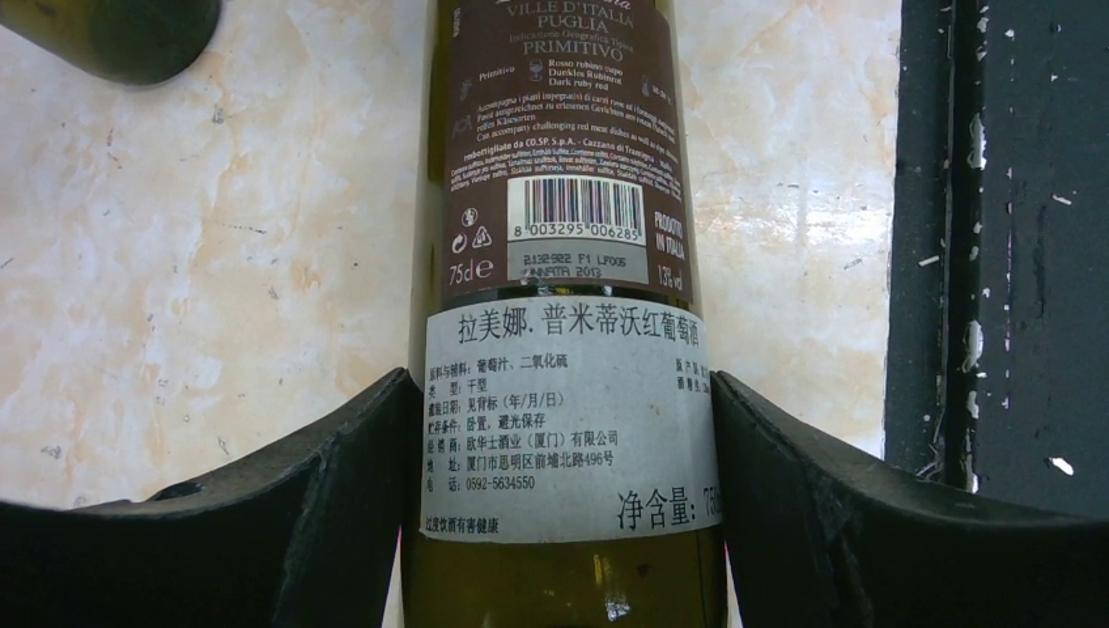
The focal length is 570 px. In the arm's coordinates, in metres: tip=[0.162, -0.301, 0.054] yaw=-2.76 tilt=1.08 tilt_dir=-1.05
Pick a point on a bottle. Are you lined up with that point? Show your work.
Bottle: at (564, 537)
Spot straight below the gripper: (563, 387)
Offset right in the picture ≈ 0.012 m
Offset up in the picture ≈ -0.029 m
Picture right, in the arm's axes = (cos(yaw), sin(yaw)) = (cos(-2.76), sin(-2.76)) = (-0.928, -0.372)
Picture up, in the arm's axes = (-sin(yaw), cos(yaw)) = (0.372, -0.928)
Move = offset right · picture right + offset up · picture up = 0.012 · (-0.928, -0.372) + (-0.029) · (0.372, -0.928) = (-0.022, 0.022) m
New position = tip + move = (0.162, -0.301) + (-0.022, 0.022) = (0.140, -0.279) m
Length of the move = √((-0.022)² + 0.022²) = 0.031 m
Lined up (within 0.02 m)? 0.031 ≥ 0.02, so no
